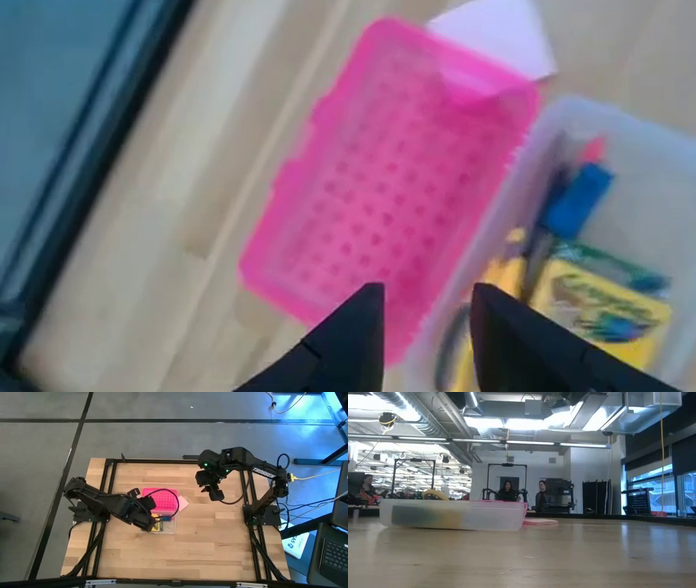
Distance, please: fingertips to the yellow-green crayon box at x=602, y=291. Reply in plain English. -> From the fingertips, the distance to the yellow-green crayon box at x=602, y=291 comes to 20.2 centimetres.
